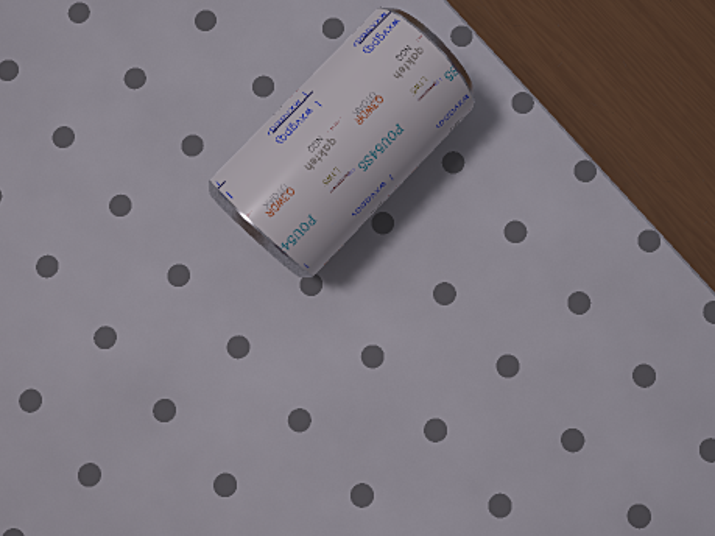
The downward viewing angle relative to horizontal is 82°.
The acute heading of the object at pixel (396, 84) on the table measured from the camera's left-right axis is 46°.
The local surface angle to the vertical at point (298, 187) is 77°.
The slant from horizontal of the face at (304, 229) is 39°.
